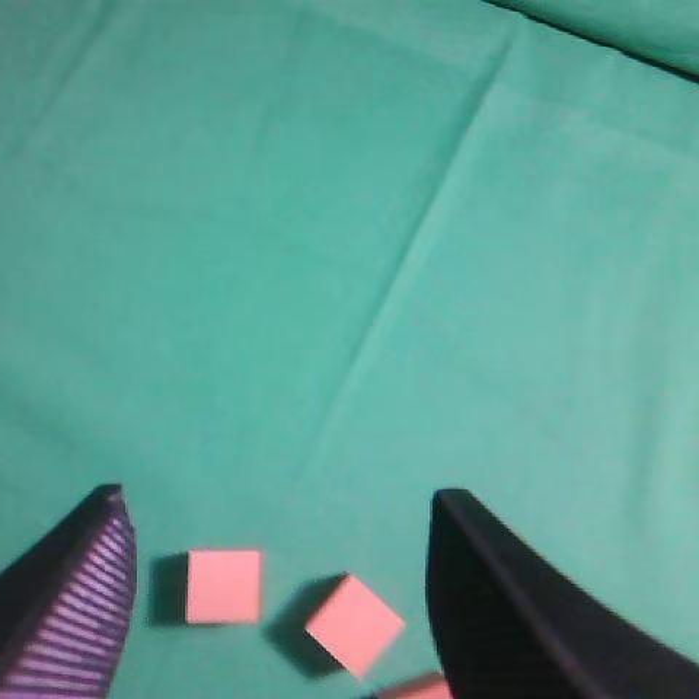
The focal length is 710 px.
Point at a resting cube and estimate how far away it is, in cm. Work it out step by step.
Position in the image: (356, 626)
Endpoints: (326, 601), (383, 651)
Size in pixels = √((383 - 326)² + (651 - 601)²) = 76 px
Physical size ≈ 3.0 cm
Depth = focal length × physical size / size in pixels = 710 × 3.0 / 76 = 28.0 cm
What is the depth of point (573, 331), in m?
0.374
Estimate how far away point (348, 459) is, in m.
0.345
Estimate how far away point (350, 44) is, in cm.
42.8
